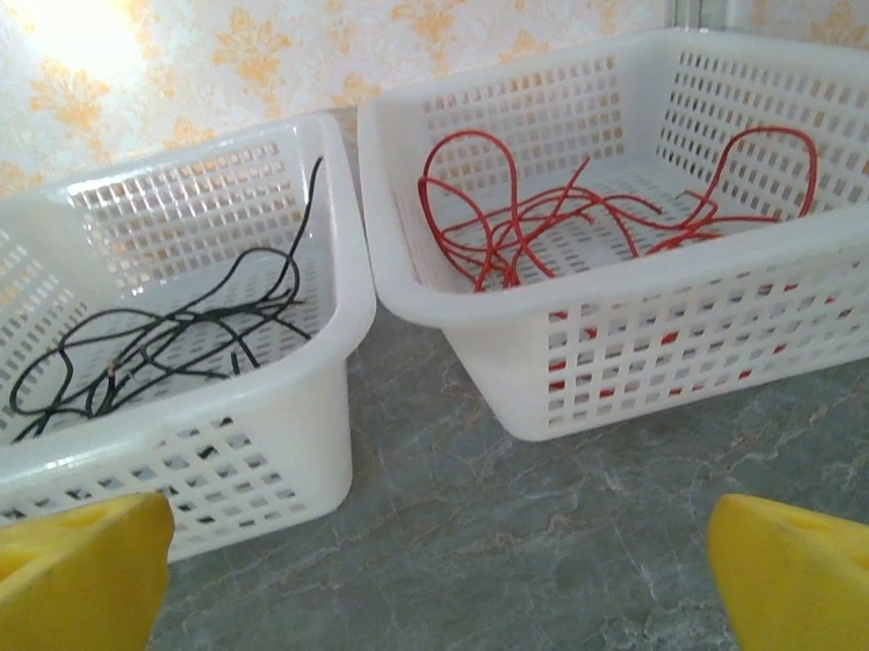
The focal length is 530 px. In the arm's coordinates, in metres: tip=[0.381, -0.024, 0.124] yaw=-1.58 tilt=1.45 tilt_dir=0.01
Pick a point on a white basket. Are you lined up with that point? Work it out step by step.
White basket: pixel (246, 450)
Spot straight below the gripper: below the picture
Error right in the picture ≈ -0.076 m
Error up in the picture ≈ 0.065 m
Picture right, in the arm's axes = (cos(yaw), sin(yaw)) = (cos(-1.58), sin(-1.58)) = (-0.009, -1.000)
Picture up, in the arm's axes = (-sin(yaw), cos(yaw)) = (1.000, -0.009)
Move = error right * picture right + error up * picture up = -0.076 * (-0.009, -1.000) + 0.065 * (1.000, -0.009) = (0.066, 0.075) m
Target = tip + move = (0.381, -0.024) + (0.066, 0.075) = (0.447, 0.051) m
Length of the move = sqrt(0.066^2 + 0.075^2) = 0.100 m
Lined up (within 0.02 m)? 0.100 >= 0.02, so no
